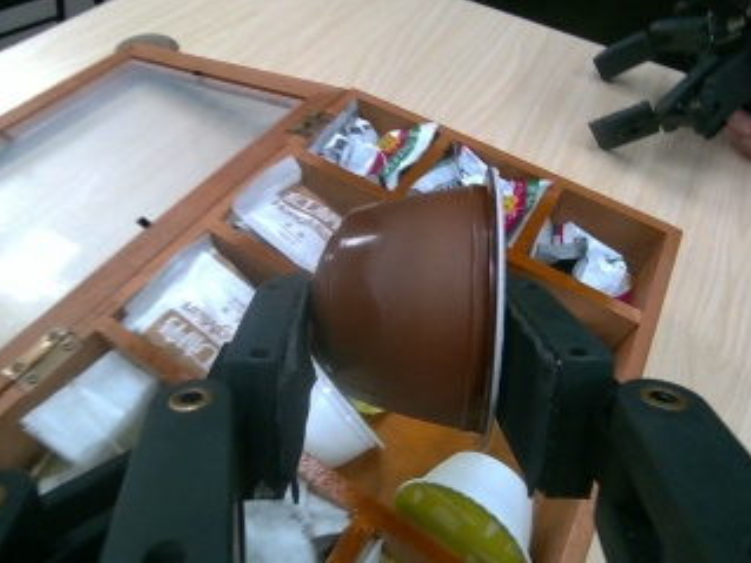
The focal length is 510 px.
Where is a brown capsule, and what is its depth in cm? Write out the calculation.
Position in the image: (415, 307)
Opposite edges: (314, 306), (504, 306)
Size in pixels = 504 − 314 = 190 px
Actual size ≈ 3.5 cm
Distance = focal length × actual size ÷ size in pixels = 510 × 3.5 ÷ 190 = 9.4 cm
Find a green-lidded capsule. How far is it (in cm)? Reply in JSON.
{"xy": [462, 500], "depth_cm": 17.2}
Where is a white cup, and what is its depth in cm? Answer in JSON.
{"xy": [335, 425], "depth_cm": 18.6}
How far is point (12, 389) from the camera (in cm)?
18.2
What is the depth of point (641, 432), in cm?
6.1
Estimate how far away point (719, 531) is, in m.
0.05
